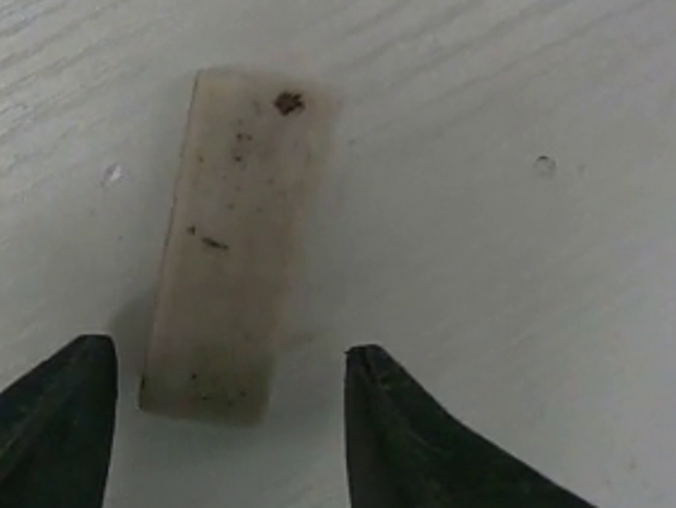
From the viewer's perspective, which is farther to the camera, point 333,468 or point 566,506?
point 333,468

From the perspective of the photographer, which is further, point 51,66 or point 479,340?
point 479,340

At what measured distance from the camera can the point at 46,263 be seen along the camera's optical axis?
145mm

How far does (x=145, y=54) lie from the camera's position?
14.2cm

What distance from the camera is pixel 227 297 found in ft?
0.495

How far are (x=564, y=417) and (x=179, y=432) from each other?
67mm

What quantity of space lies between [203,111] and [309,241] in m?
0.027

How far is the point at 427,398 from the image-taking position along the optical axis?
0.380 feet

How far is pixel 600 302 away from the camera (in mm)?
165

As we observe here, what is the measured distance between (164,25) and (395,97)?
0.038 m

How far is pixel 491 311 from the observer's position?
161mm

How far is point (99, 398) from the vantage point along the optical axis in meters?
0.135

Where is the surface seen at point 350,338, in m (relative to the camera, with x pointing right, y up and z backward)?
(0.002, -0.014, -0.157)

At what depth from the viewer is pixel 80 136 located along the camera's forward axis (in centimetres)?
14.3

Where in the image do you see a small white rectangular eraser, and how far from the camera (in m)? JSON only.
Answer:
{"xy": [236, 246], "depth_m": 0.149}

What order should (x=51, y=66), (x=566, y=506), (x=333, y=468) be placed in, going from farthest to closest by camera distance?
(x=333, y=468) → (x=51, y=66) → (x=566, y=506)

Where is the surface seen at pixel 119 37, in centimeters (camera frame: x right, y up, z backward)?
(-3.3, 3.3, -14.1)
